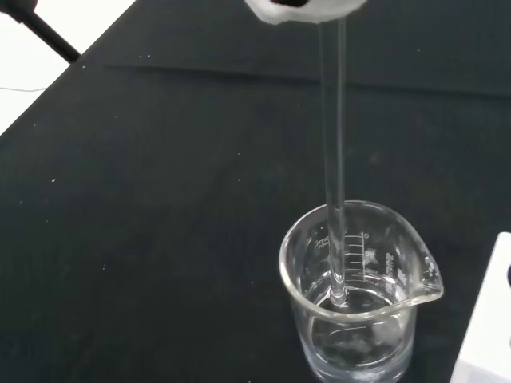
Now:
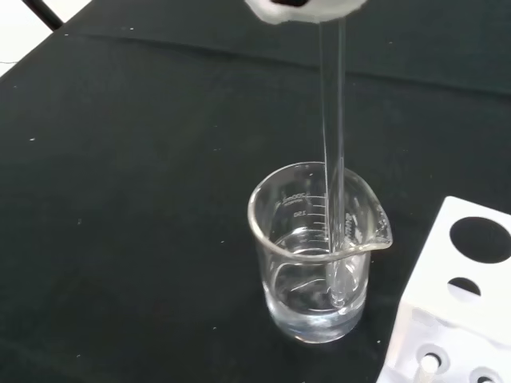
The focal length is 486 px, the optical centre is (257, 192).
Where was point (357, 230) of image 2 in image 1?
[400, 271]
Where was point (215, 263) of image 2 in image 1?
[245, 306]
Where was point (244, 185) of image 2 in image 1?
[272, 217]
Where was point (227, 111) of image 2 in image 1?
[250, 137]
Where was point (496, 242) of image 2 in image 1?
out of view
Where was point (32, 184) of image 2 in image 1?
[54, 227]
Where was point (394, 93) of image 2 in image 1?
[427, 107]
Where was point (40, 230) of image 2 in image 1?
[63, 276]
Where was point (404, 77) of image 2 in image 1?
[436, 89]
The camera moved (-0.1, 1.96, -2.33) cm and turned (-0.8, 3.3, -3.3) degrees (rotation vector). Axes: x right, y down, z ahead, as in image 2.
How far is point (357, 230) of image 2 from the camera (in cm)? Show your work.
In image 1: (400, 271)
Lens distortion: small
With the camera's turn undone = (400, 271) rotated by (0.8, -3.3, 3.3) degrees = (365, 270)
Parallax in y = 270 - 230 = 40 px
Pixels from centre = 270 - 192 = 78 px
Depth = (focal length * move down - pixels from centre * move ahead) / parallax = (486 * 1.96 - 78 * (-2.33)) / 40 = (952.56 - (-181.74)) / 40 = 1134.3 / 40 = 28.4 cm
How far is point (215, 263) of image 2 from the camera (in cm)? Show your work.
In image 1: (245, 306)
Lens distortion: small
With the camera's turn undone = (245, 306) rotated by (0.8, -3.3, 3.3) degrees = (211, 298)
Parallax in y = 298 - 263 = 35 px
Pixels from centre = 298 - 192 = 106 px
Depth = (focal length * move down - pixels from centre * move ahead) / parallax = (486 * 1.96 - 106 * (-2.33)) / 35 = (952.56 - (-246.98)) / 35 = 1199.54 / 35 = 34.3 cm
